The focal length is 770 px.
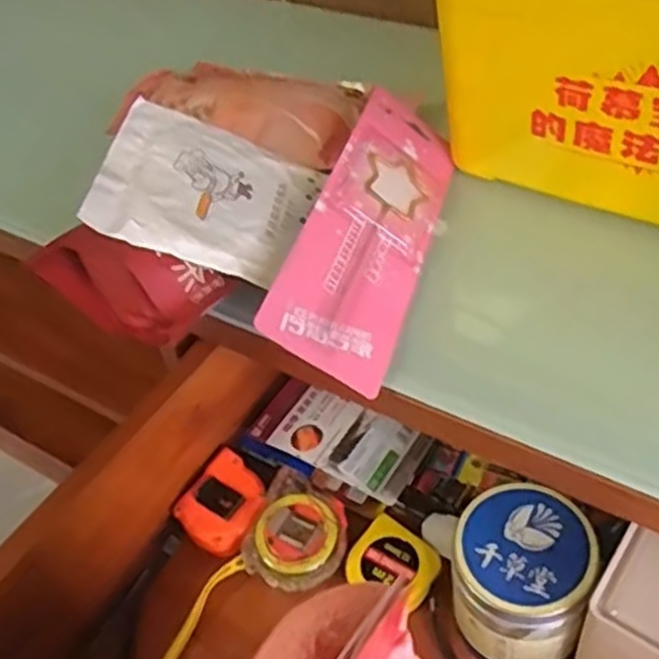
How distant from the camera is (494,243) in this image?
0.61 meters

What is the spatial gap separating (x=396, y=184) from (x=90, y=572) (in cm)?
31.9

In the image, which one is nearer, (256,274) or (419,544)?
(256,274)

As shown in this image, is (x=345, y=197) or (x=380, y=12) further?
(x=380, y=12)

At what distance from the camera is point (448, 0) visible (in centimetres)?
46.4

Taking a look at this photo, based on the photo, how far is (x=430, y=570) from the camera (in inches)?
20.57

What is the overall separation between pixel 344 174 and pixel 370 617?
0.32 metres

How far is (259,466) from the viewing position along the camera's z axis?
605 mm

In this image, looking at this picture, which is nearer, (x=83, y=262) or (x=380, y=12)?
(x=83, y=262)

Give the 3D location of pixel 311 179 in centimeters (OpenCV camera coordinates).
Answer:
(-1.2, -10.1, 51.7)

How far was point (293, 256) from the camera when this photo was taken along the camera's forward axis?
44.6cm

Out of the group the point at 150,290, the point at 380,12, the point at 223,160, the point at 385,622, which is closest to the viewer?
the point at 385,622

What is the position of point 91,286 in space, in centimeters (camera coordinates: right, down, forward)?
(-14.3, -2.6, 47.5)

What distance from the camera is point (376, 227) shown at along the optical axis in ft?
1.61

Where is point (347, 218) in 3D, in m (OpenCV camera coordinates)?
(0.011, -0.069, 0.479)

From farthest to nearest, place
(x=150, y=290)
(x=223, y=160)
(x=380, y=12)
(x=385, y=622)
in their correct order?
(x=380, y=12) > (x=223, y=160) > (x=150, y=290) > (x=385, y=622)

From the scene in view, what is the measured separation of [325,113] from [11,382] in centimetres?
82.3

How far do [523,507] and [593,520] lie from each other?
0.131ft

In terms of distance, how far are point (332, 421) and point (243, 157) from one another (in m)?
0.21

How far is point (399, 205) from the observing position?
511 mm

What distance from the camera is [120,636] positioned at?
1.745 ft

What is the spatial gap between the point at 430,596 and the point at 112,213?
0.32 metres

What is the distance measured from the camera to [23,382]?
3.958 ft
